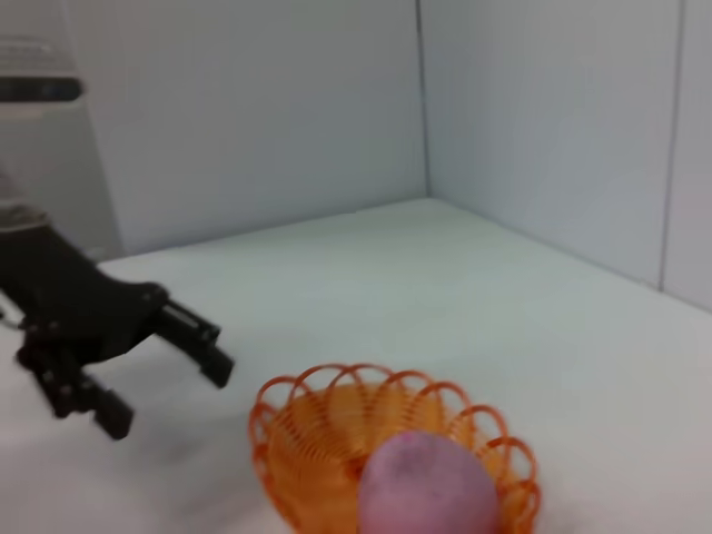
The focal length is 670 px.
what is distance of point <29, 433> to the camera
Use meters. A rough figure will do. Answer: 0.45m from the camera.
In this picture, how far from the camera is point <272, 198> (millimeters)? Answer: Maybe 836mm.
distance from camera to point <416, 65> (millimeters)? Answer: Looks like 850mm.
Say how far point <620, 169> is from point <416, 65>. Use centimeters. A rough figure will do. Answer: It comes to 35cm.
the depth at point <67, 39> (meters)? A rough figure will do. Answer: 0.70m or so.
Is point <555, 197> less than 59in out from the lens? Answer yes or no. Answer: yes
